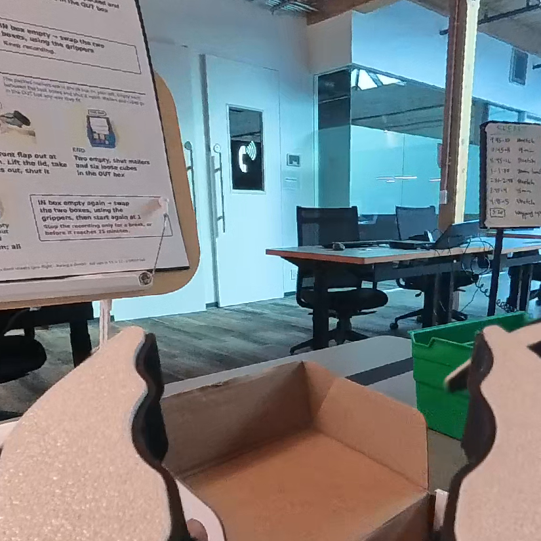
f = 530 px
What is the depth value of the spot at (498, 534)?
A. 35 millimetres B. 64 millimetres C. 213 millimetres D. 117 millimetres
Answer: B
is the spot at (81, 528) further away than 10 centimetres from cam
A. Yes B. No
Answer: B
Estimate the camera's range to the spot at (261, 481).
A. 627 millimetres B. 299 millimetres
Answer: B
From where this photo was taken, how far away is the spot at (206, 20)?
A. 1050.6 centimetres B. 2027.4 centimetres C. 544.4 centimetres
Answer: C
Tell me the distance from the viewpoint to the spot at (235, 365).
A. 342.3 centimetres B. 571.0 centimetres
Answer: A
